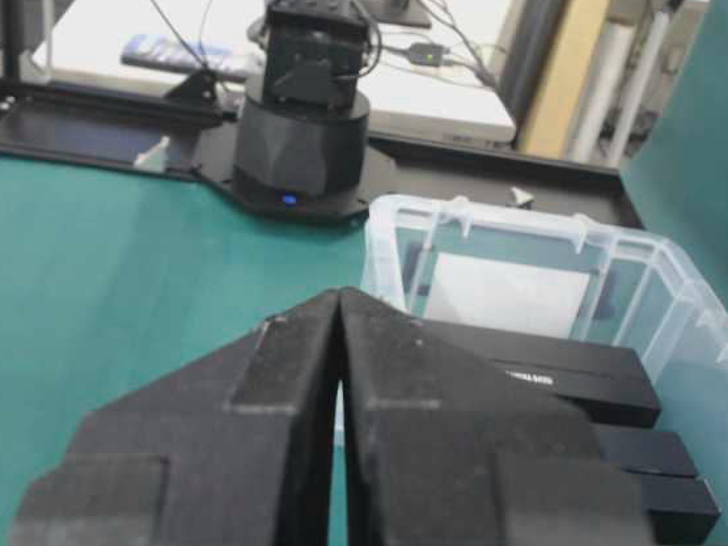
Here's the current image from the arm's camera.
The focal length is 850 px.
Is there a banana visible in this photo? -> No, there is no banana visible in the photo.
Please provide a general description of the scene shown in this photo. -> The photo shows a workspace viewed from above dark gripper fingers, with a translucent plastic bin holding black boxes on the right. Behind it, a dark cylindrical device with a small blue light stands on a black base at the edge of a green surface. A white surface with cables and other items is visible in the background.
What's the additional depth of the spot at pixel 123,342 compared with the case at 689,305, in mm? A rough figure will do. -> Estimated 119 mm.
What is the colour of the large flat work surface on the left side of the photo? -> The large flat work surface is green.
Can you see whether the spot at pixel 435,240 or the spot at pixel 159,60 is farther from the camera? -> The spot at pixel 159,60 sits farther back.
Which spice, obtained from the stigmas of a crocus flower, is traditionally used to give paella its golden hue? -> Saffron
